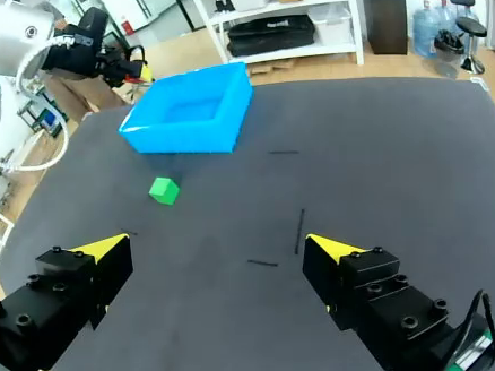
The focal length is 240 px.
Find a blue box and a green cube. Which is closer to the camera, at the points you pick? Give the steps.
Blue box: at (188, 109), depth: about 51.9 cm
Green cube: at (165, 189), depth: about 34.8 cm
Comparison: 34.8 < 51.9
Closer to the camera: green cube
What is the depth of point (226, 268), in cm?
26.3
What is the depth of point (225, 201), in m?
0.329
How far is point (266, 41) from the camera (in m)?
1.696
